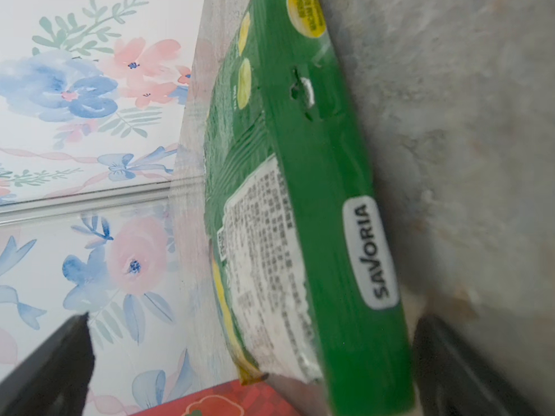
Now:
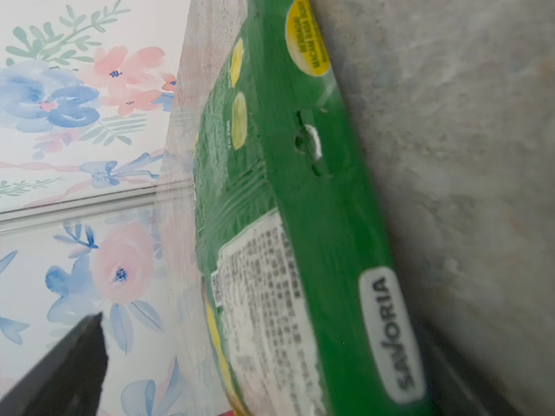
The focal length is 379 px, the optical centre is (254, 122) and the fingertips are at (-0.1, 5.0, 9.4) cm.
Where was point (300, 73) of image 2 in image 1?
[298, 35]
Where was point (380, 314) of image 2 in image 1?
[360, 235]
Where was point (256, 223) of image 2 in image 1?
[256, 171]
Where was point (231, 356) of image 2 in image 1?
[233, 301]
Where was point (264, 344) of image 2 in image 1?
[260, 276]
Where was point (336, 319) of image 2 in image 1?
[322, 241]
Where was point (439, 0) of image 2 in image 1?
out of view
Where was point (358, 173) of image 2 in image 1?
[346, 119]
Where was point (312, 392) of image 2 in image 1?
[300, 308]
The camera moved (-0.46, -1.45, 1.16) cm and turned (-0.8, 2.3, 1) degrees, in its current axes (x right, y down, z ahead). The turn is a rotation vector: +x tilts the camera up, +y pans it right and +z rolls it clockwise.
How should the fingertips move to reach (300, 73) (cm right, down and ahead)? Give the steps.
Same point in image 1: (298, 35)
Lens distortion: small
Without the rotation = (298, 35) rotated by (0.8, -2.3, -1) degrees = (281, 29)
Shift in y = 29 - 73 = -44 px
Pixels from centre = 29 - 122 = -93 px
Depth = (focal length × move down - pixels from centre × move ahead) / shift = (379 × (-1.45) - (-93) × 1.16) / (-44) = (-549.55 - (-107.88)) / (-44) = -441.67 / (-44) = 10.0 cm
Right of the camera = (x - centre x) × depth / focal length = (300 - 254) × 10.0 / 379 = 1.2 cm
Down from the camera = (y - centre y) × depth / focal length = (73 - 122) × 10.0 / 379 = -1.3 cm
Offset = (right, down, depth) - fingertips = (1.2, -1.3, 10.0) - (-0.1, 5.0, 9.4) = (1.3, -6.3, 0.6) cm
If I closed now, would that point be between the fingertips? no
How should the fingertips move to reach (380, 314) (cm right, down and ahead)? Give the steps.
Same point in image 1: (360, 235)
Lens distortion: small
Without the rotation = (360, 235) rotated by (0.8, -2.3, -1) degrees = (345, 226)
Shift in y = 226 - 314 = -88 px
Pixels from centre = 226 - 122 = 104 px
Depth = (focal length × move down - pixels from centre × move ahead) / shift = (379 × (-1.45) - 104 × 1.16) / (-88) = (-549.55 - 120.64) / (-88) = -670.19 / (-88) = 7.6 cm
Right of the camera ≈ 2.5 cm
Down from the camera ≈ 3.6 cm
Offset = (right, down, depth) - fingertips = (2.5, 3.6, 7.6) - (-0.1, 5.0, 9.4) = (2.6, -1.4, -1.8) cm
If I closed now, would that point be between the fingertips? no
